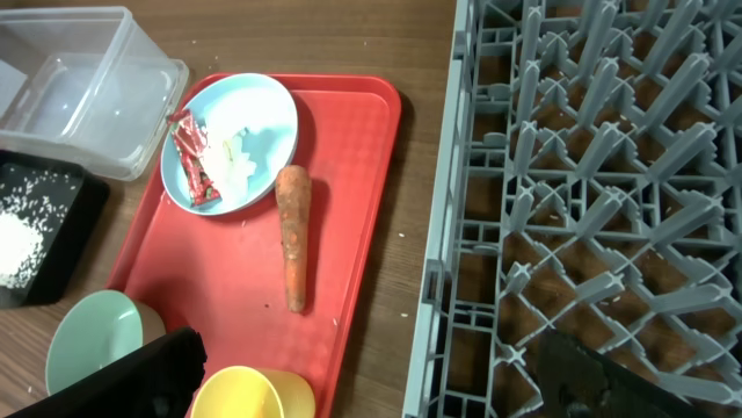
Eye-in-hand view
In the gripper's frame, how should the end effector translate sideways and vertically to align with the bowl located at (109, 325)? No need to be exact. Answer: Left: 287 mm; down: 218 mm.
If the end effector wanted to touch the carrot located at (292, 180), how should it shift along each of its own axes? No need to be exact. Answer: Left: 76 mm; down: 59 mm; forward: 280 mm.
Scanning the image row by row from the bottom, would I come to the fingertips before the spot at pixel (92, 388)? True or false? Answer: False.
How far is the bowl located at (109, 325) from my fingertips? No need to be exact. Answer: 437 mm.
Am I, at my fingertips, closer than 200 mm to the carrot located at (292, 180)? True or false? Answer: False.
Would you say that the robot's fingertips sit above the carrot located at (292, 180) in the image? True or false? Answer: False.
